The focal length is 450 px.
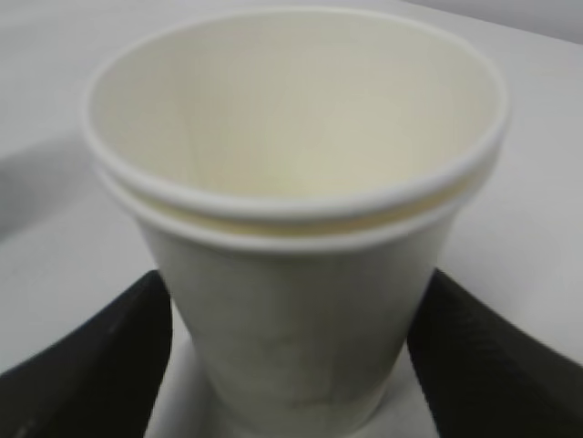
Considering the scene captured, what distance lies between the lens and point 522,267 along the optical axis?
15.7 centimetres

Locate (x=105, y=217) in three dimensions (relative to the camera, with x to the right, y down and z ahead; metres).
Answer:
(-0.078, 0.006, 0.185)

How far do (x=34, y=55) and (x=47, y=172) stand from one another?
16.4 centimetres

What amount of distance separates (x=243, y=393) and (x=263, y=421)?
0.01m

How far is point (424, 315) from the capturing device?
105mm

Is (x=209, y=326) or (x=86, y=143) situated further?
(x=86, y=143)

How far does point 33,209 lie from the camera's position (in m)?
0.19

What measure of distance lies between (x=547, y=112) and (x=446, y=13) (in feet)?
0.53

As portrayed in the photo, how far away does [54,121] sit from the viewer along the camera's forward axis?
0.25m

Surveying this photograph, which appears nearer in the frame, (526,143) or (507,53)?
(526,143)

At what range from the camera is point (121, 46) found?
1.086ft

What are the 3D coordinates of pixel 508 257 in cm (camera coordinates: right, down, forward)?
(7.7, 2.0, 16.1)

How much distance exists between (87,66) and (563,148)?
291 mm

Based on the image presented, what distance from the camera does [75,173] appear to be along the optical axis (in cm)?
21.0

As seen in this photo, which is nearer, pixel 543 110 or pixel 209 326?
pixel 209 326

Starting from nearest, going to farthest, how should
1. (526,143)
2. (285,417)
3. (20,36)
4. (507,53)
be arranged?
(285,417)
(526,143)
(507,53)
(20,36)

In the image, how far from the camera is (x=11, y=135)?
0.781ft

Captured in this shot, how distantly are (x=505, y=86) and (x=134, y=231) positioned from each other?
0.21 meters

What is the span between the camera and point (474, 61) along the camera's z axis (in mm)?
273

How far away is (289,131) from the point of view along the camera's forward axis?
12.3 cm

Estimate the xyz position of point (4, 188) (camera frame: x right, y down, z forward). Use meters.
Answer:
(-0.130, -0.006, 0.203)

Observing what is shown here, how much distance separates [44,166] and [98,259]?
0.253 ft

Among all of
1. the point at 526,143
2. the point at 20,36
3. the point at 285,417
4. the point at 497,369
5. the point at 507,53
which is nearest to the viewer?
the point at 497,369
